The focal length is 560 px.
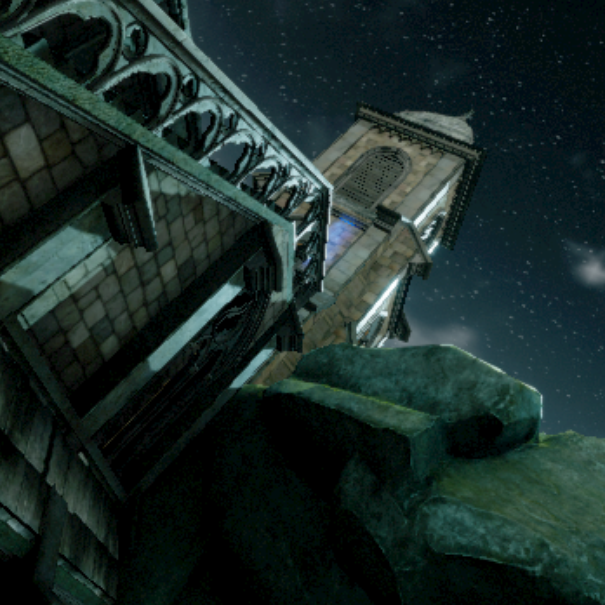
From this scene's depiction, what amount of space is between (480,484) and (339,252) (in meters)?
11.5

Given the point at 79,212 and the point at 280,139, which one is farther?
the point at 280,139

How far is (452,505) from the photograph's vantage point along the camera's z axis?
309 inches

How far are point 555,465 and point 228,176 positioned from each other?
615cm

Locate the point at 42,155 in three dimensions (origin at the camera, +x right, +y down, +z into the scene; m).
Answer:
(-2.61, -1.48, 5.18)

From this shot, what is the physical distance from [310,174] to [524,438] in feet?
18.0

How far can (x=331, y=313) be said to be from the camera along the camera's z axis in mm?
17896

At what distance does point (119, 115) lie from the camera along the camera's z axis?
5.50 m

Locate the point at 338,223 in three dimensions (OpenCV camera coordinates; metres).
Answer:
(1.17, -2.87, 19.69)

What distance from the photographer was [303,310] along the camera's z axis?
16.8 metres

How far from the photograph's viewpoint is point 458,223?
26088 millimetres

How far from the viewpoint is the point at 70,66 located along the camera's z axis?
497cm

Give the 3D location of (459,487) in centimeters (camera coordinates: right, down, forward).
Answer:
(205, 244, 809)

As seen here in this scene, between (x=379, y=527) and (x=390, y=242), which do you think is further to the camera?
(x=390, y=242)

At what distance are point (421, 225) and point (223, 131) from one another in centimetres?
1575

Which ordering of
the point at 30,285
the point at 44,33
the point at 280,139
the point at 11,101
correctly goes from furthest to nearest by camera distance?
1. the point at 280,139
2. the point at 44,33
3. the point at 30,285
4. the point at 11,101

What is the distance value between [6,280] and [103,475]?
4756 millimetres

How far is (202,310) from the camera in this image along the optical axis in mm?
8803

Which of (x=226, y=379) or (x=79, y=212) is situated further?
(x=226, y=379)

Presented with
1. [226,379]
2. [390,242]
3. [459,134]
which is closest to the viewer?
[226,379]

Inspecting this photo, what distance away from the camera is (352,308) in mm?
18434

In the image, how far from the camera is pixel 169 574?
1012cm

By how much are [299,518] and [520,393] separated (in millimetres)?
3919
